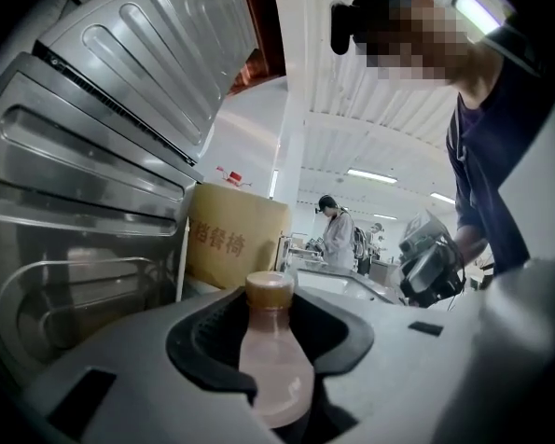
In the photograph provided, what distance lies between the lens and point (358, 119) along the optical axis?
68.41 inches

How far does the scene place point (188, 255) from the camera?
23.18 inches

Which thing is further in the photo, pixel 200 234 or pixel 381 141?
pixel 381 141

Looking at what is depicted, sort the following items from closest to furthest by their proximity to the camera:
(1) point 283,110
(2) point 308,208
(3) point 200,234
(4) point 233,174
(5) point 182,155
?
(5) point 182,155, (3) point 200,234, (4) point 233,174, (1) point 283,110, (2) point 308,208

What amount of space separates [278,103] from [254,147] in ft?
2.154

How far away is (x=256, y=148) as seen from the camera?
123.7cm

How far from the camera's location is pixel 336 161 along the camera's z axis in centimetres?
312.0

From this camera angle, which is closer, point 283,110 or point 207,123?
point 207,123

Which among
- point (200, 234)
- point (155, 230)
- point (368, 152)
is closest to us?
point (155, 230)

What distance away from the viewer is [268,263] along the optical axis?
1.868 ft

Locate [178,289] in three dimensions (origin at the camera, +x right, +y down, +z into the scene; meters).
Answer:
(-0.321, 0.224, 0.373)

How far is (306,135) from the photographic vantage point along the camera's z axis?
2.413 meters

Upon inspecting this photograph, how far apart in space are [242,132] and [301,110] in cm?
96.0

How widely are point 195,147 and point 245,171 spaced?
904 mm

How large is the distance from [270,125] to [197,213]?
3.902 ft

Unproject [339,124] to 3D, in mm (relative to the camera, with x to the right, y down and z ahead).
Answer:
(982, -1525, 1858)

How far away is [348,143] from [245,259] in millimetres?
2859

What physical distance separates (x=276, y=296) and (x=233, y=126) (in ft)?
5.506

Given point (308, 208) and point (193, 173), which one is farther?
point (308, 208)

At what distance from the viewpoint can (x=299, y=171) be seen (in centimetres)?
213.2

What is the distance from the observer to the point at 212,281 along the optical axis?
57.2cm

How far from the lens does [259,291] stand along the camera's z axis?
0.091 meters

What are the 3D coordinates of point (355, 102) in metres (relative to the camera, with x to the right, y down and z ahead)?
(1.093, -1.630, 1.436)
